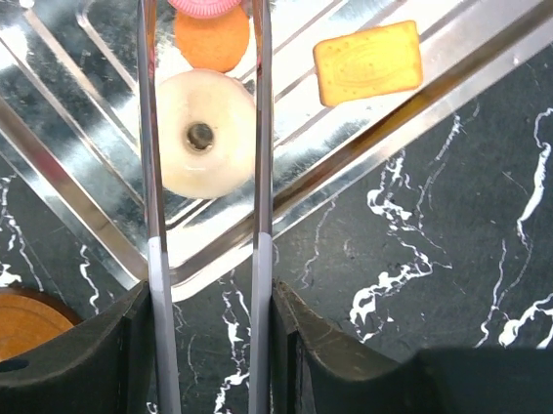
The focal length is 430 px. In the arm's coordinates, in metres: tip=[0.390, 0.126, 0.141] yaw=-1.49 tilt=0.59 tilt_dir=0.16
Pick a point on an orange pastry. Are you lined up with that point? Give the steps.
Orange pastry: pixel (211, 39)
Where the gripper would land: (229, 210)
Offset right in the picture ≈ -0.008 m
Offset up in the picture ≈ 0.098 m
Picture right, in the arm's axes = (cos(yaw), sin(yaw)) = (cos(-1.49), sin(-1.49)) = (0.081, -0.997)
Picture up, in the arm's axes = (-sin(yaw), cos(yaw)) = (0.997, 0.081)
Move = offset right × picture right + offset up × picture up = -0.008 × (0.081, -0.997) + 0.098 × (0.997, 0.081) = (0.097, 0.016) m
Target = tip + move = (0.390, 0.126) + (0.097, 0.016) = (0.487, 0.142) m
Length of the move = √(0.097² + 0.016²) = 0.098 m
Lined up (within 0.02 m)? 0.098 ≥ 0.02, so no
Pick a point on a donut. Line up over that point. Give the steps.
Donut: pixel (206, 106)
Where the gripper would land: (229, 210)
Offset right in the picture ≈ -0.009 m
Offset up in the picture ≈ 0.063 m
Picture right, in the arm's axes = (cos(yaw), sin(yaw)) = (cos(-1.49), sin(-1.49)) = (0.081, -0.997)
Picture up, in the arm's axes = (-sin(yaw), cos(yaw)) = (0.997, 0.081)
Move = offset right × picture right + offset up × picture up = -0.009 × (0.081, -0.997) + 0.063 × (0.997, 0.081) = (0.062, 0.014) m
Target = tip + move = (0.390, 0.126) + (0.062, 0.014) = (0.452, 0.140) m
Length of the move = √(0.062² + 0.014²) = 0.064 m
Lined up before the move (within 0.02 m)? 0.064 ≥ 0.02, so no
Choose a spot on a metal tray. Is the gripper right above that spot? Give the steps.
Metal tray: pixel (27, 59)
Where the gripper would land: (229, 210)
Offset right in the picture ≈ -0.115 m
Offset up in the picture ≈ 0.091 m
Picture right, in the arm's axes = (cos(yaw), sin(yaw)) = (cos(-1.49), sin(-1.49)) = (0.081, -0.997)
Picture up, in the arm's axes = (-sin(yaw), cos(yaw)) = (0.997, 0.081)
Move = offset right × picture right + offset up × picture up = -0.115 × (0.081, -0.997) + 0.091 × (0.997, 0.081) = (0.081, 0.122) m
Target = tip + move = (0.390, 0.126) + (0.081, 0.122) = (0.471, 0.248) m
Length of the move = √(0.081² + 0.122²) = 0.146 m
Lined up (within 0.02 m)? 0.146 ≥ 0.02, so no
